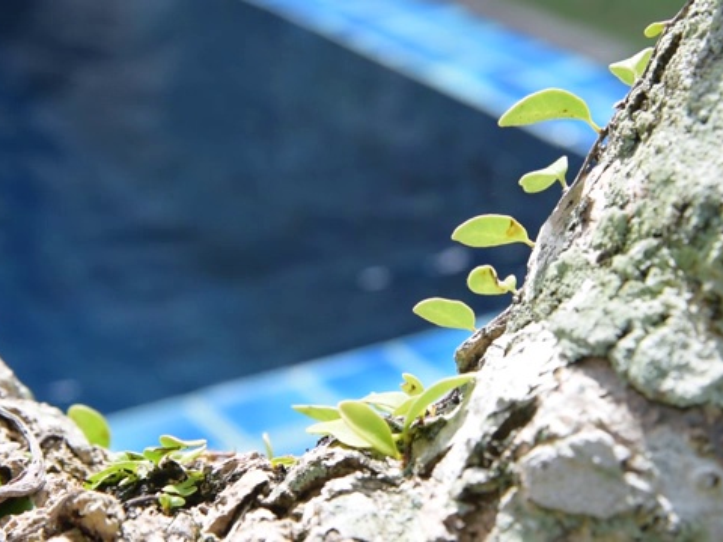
wondering how long the green foliage @ (374, 411) is
In cm, please. Answer: 4.3cm
what is distance of the small sprout @ (547, 109) to the camera
In cm, please. Answer: 47.7cm
